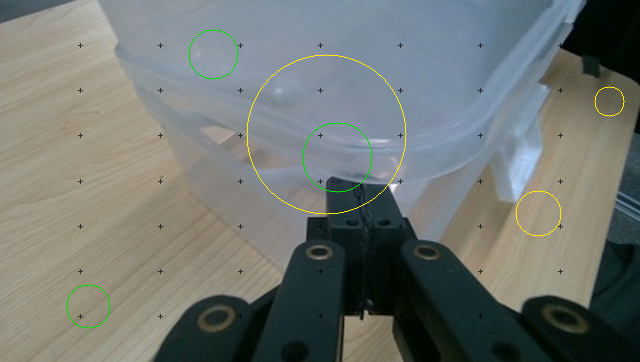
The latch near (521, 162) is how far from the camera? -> 0.236 m
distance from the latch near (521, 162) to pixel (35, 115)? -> 0.401 m
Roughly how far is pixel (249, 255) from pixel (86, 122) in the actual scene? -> 0.194 m
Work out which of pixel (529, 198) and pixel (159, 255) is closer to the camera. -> pixel (159, 255)
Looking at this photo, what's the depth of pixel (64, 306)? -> 0.200 m
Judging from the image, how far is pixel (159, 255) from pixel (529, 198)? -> 0.309 m
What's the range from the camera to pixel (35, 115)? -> 0.285 m
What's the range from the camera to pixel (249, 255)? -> 0.233 m
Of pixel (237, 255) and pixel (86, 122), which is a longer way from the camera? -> pixel (86, 122)
